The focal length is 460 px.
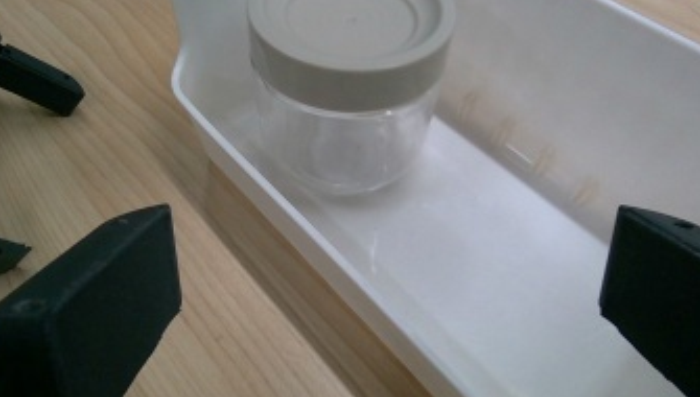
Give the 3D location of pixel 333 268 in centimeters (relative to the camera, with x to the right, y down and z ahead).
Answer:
(-0.6, 2.5, 16.5)

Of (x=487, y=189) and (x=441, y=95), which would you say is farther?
(x=441, y=95)

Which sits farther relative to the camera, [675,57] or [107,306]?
[675,57]

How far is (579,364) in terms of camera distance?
189mm

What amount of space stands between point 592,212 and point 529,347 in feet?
0.254

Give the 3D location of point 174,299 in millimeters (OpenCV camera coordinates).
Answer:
(-35, 20, 89)

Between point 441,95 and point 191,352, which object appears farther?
point 441,95

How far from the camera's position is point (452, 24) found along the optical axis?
16.7 cm

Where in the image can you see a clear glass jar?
(350, 76)

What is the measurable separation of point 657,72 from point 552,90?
0.043m

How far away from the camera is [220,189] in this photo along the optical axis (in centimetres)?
23.0

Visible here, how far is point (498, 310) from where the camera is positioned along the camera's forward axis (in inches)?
7.85

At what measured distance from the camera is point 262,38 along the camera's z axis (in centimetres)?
15.8

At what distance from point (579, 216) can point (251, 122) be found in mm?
177

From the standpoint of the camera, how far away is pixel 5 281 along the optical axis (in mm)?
197

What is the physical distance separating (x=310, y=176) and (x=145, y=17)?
193mm

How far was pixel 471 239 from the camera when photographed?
0.716 ft

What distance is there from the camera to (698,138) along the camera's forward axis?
178 millimetres

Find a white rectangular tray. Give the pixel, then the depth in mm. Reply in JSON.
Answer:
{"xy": [575, 80], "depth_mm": 203}
